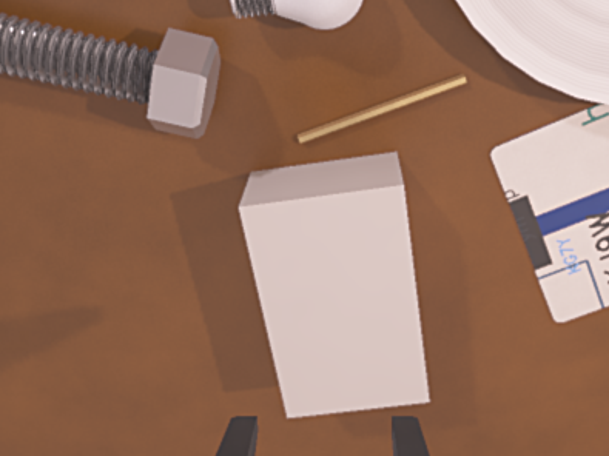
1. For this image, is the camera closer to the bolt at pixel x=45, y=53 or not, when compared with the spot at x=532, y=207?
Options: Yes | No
Yes
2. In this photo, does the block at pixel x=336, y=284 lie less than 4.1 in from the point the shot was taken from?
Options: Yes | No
No
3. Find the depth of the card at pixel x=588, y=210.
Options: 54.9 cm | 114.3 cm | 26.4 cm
26.4 cm
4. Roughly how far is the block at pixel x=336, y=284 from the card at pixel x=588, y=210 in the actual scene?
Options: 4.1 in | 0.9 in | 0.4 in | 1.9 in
4.1 in
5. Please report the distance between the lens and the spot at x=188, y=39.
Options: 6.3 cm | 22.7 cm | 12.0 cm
22.7 cm
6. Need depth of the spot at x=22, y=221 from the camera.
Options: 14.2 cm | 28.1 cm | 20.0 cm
28.1 cm
